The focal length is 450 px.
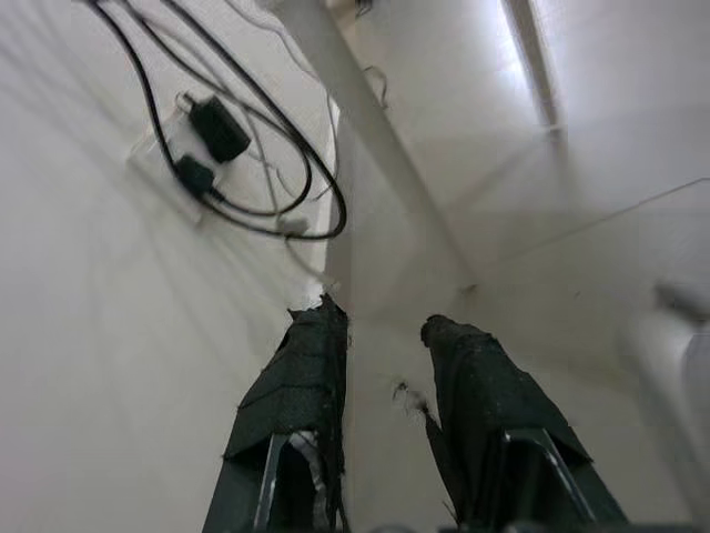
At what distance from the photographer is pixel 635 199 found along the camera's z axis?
1.616 ft

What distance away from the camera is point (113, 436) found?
26.9 centimetres

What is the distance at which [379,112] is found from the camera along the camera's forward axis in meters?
0.390

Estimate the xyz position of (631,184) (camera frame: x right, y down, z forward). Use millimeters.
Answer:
(306, -97, 509)

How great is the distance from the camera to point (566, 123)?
650 millimetres

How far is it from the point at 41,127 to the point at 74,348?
15.5 centimetres

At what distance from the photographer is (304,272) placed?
57.5 cm

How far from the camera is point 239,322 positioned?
429 mm

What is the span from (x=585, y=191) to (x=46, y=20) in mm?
548

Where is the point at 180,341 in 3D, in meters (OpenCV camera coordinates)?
(-0.136, 0.054, 0.348)

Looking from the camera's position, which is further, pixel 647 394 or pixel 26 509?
pixel 647 394

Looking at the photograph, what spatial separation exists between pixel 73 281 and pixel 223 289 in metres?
0.149

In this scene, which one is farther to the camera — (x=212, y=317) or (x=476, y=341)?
(x=212, y=317)

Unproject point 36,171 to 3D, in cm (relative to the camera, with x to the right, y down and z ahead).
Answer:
(-20.7, -6.4, 29.3)

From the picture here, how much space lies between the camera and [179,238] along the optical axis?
0.396m

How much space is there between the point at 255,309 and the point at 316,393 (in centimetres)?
40.5

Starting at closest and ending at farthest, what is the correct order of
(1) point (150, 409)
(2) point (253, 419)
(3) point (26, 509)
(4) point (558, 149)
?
(2) point (253, 419) < (3) point (26, 509) < (1) point (150, 409) < (4) point (558, 149)

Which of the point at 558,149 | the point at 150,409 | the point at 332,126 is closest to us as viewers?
the point at 150,409

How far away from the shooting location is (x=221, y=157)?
48.2 centimetres

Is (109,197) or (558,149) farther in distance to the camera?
(558,149)

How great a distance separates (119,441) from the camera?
0.272 m

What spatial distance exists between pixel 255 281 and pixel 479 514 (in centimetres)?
42.5

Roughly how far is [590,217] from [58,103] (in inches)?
20.10
